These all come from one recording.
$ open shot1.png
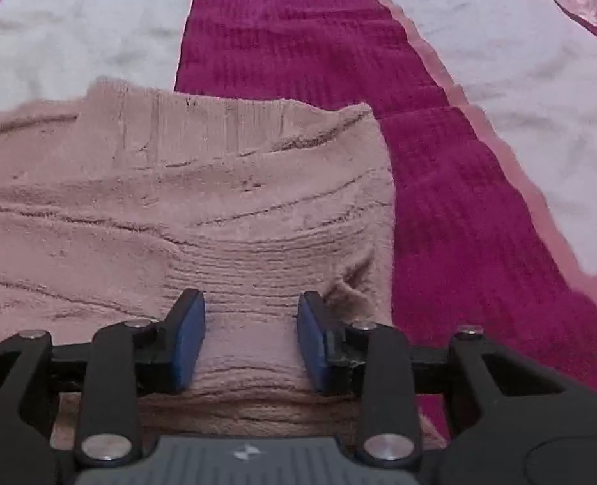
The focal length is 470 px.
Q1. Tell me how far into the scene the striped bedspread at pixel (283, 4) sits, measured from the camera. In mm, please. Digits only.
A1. 388

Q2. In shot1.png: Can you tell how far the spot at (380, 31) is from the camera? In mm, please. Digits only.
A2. 345

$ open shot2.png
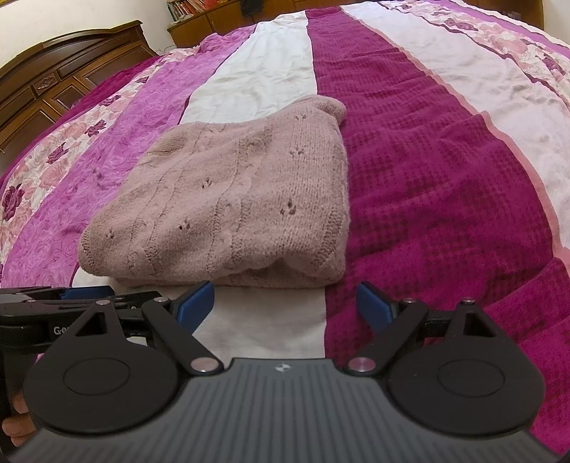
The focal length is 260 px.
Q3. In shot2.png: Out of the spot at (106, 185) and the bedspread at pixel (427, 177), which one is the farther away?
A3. spot at (106, 185)

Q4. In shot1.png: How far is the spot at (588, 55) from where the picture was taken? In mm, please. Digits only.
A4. 328

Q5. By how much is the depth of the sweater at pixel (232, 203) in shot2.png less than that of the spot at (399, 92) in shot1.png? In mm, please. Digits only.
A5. 120

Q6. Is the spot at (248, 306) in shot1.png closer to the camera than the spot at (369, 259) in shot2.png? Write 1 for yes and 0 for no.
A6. 1

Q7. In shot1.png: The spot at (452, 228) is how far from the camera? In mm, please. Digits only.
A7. 198

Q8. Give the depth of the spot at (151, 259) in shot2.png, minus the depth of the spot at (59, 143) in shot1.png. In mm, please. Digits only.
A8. -77

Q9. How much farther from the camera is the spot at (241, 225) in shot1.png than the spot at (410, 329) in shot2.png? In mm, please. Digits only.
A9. 127

